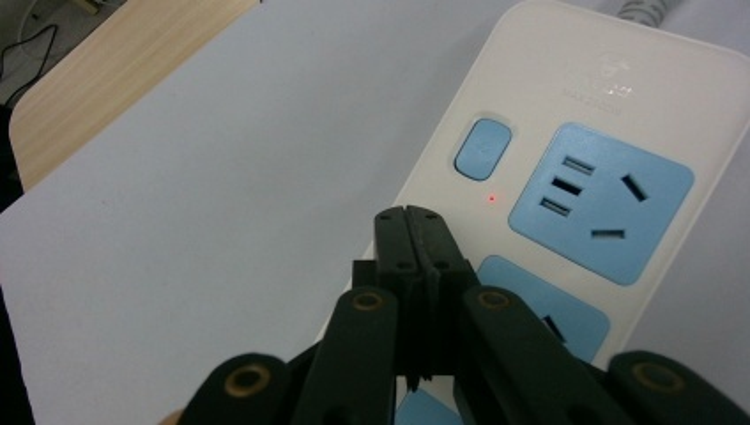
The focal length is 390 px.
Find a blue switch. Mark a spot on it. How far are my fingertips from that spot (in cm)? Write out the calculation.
Where the fingertips would meet: at (407, 238), depth: about 11.4 cm
Blue switch: at (482, 149), depth: about 11.1 cm
Ahead = object depth - fingertip depth = 11.1 - 11.4 = -0.3 cm
Right of the fingertips: about 2.1 cm
Down from the fingertips: about -2.6 cm
Total distance = sqrt(ahead^2 + right^2 + down^2) = sqrt((-0.3)^2 + 2.1^2 + (-2.6)^2) = 3.4 cm
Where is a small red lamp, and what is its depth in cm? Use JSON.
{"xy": [490, 199], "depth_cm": 10.8}
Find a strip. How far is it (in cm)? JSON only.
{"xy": [609, 107], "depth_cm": 10.3}
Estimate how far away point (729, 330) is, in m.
0.110
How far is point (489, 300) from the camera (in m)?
0.071
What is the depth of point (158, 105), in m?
0.195
